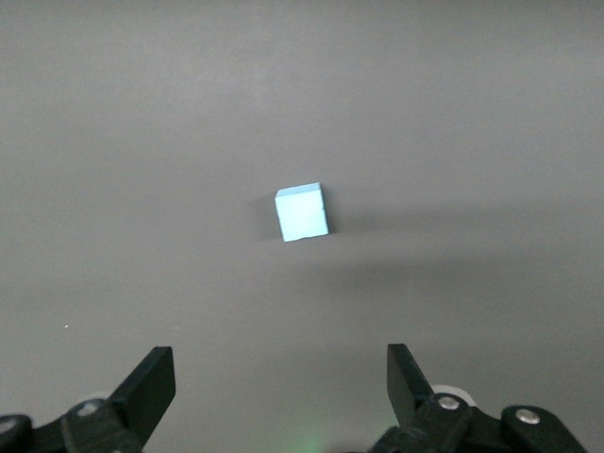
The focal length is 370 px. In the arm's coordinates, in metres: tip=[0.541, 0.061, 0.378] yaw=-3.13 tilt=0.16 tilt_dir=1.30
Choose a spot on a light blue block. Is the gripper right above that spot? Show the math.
Light blue block: pixel (300, 211)
Where the gripper would land: (308, 217)
Error right in the picture ≈ -0.009 m
Error up in the picture ≈ 0.008 m
Picture right, in the arm's axes = (cos(yaw), sin(yaw)) = (cos(-3.13), sin(-3.13)) = (-1.000, -0.012)
Picture up, in the arm's axes = (-sin(yaw), cos(yaw)) = (0.012, -1.000)
Move = error right * picture right + error up * picture up = -0.009 * (-1.000, -0.012) + 0.008 * (0.012, -1.000) = (0.009, -0.008) m
New position = tip + move = (0.541, 0.061) + (0.009, -0.008) = (0.550, 0.053) m
Distance to move = sqrt(0.009^2 + (-0.008)^2) = 0.012 m
Lined up (within 0.02 m)? 0.012 < 0.02, so yes
